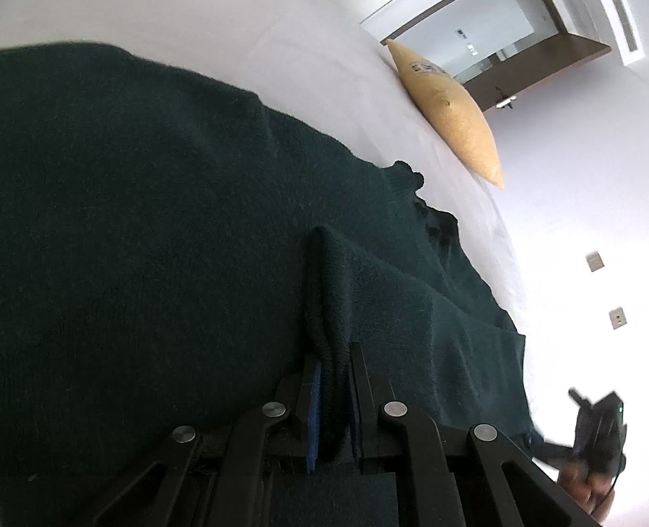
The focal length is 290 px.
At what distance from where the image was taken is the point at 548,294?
1.31m

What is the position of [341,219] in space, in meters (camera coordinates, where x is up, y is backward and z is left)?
(0.026, -0.171, -0.010)

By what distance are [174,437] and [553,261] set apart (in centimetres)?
189.2

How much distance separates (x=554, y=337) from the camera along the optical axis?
3.972 feet

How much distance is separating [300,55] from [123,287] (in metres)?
0.33

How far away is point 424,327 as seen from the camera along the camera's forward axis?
17.4 centimetres

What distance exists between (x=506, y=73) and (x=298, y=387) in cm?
295.2

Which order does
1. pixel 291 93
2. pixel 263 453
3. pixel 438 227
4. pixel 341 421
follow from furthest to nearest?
pixel 438 227 > pixel 291 93 > pixel 341 421 > pixel 263 453

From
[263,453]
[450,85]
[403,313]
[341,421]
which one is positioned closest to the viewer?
[263,453]

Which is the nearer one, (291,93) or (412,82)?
(291,93)

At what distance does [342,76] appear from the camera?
35.1cm

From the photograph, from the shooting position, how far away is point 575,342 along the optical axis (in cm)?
110.0

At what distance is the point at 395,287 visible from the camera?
165mm

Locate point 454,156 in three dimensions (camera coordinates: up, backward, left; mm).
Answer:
(288, -688, -340)

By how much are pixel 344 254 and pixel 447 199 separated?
0.35 meters

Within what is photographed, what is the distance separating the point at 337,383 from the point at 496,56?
4405 millimetres

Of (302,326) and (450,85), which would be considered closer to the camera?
(302,326)

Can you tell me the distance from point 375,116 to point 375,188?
0.652ft

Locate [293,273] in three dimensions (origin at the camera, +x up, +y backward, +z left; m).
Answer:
(-0.004, -0.133, 0.014)

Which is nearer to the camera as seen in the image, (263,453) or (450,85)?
(263,453)

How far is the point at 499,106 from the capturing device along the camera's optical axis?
1.73 m

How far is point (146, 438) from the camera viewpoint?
69mm

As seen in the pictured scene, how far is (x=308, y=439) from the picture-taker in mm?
74
